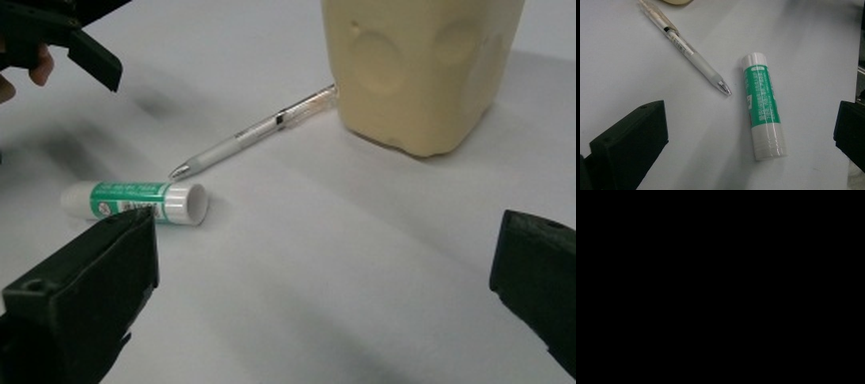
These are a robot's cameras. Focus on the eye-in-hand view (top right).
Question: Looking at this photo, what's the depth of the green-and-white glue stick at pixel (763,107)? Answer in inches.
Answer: ~5.6 in

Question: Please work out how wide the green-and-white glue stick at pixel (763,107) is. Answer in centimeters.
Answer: ~2.3 cm

